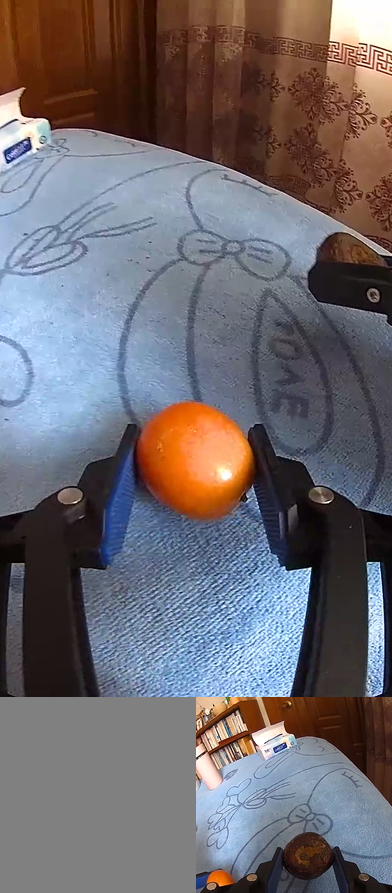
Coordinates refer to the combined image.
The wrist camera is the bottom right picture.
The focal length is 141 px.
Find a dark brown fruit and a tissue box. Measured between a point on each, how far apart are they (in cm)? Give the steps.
Dark brown fruit: at (308, 856), depth ≈ 10.3 cm
Tissue box: at (275, 748), depth ≈ 41.6 cm
Difference across the image ≈ 27.0 cm
Depth difference = 41.6 - 10.3 = 31.3 cm
Straight-line distance = sqrt(difference across the image^2 + depth difference^2) = sqrt(27.0^2 + 31.3^2) = 41.3 cm
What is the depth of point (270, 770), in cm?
34.6
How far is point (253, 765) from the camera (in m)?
0.418
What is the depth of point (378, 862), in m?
0.125
